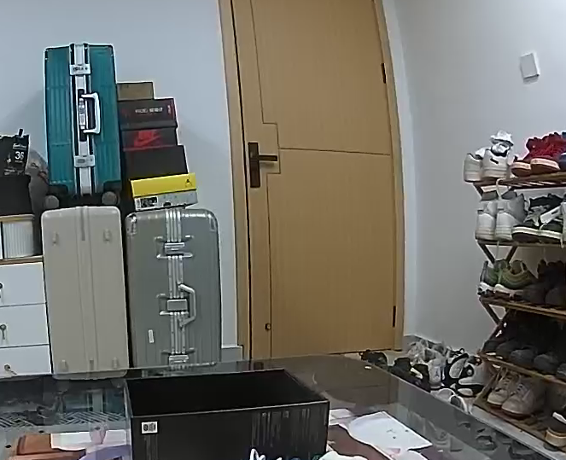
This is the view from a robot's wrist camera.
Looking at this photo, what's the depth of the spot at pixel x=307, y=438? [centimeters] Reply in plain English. The depth of the spot at pixel x=307, y=438 is 43.4 centimeters.
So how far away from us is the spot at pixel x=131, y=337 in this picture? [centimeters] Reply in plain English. From the lens, the spot at pixel x=131, y=337 is about 185.6 centimeters away.
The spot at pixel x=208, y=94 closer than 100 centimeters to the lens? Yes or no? No.
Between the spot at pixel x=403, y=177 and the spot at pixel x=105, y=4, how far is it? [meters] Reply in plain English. The direct distance between the spot at pixel x=105, y=4 and the spot at pixel x=403, y=177 works out to 1.722 meters.
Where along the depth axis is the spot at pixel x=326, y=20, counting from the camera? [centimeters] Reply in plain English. The estimated depth of the spot at pixel x=326, y=20 from the camera is 266.0 centimeters.
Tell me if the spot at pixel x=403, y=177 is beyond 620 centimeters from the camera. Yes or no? No.
